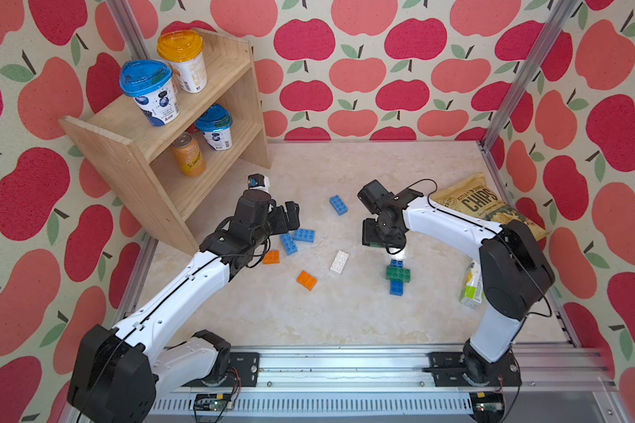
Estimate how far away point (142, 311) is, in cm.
45.5
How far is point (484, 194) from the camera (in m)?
0.986
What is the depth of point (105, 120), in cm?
68.8
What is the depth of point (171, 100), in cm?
64.8
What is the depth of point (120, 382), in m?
0.392
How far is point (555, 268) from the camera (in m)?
0.918
